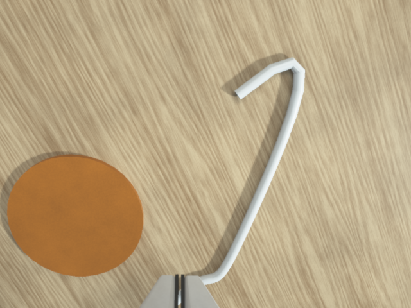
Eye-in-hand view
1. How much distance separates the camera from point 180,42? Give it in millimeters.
199
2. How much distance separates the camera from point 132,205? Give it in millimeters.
224
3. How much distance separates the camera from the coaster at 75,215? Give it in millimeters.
223
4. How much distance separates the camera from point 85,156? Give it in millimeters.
214
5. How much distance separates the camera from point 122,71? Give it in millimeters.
201
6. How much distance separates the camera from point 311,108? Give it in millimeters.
218
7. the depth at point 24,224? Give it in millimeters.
222
